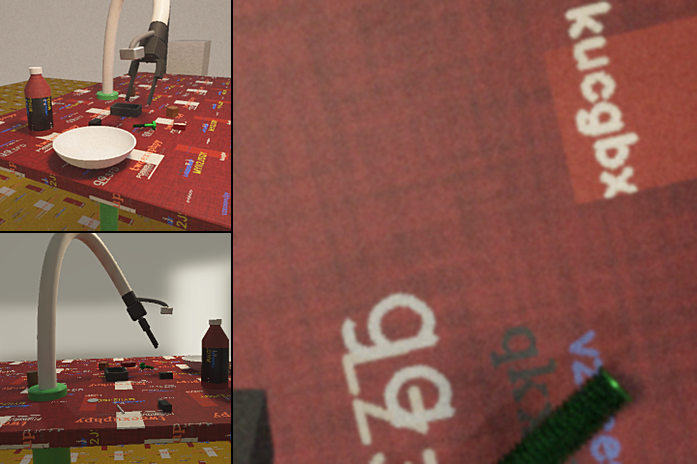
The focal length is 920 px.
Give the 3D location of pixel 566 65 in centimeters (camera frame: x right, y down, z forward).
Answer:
(2.1, -3.4, 18.7)

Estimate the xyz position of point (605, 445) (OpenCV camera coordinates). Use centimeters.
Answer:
(3.0, 4.5, 19.5)

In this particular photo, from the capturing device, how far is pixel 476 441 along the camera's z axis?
195 millimetres

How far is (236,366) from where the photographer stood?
0.194 m

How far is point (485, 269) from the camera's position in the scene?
19.2cm

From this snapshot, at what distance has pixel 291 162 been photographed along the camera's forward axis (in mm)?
190

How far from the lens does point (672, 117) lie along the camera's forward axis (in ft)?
0.617

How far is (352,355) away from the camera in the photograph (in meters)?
0.194

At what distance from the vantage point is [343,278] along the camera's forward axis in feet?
0.631

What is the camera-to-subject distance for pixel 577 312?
0.630 feet

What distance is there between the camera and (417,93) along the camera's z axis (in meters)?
0.188
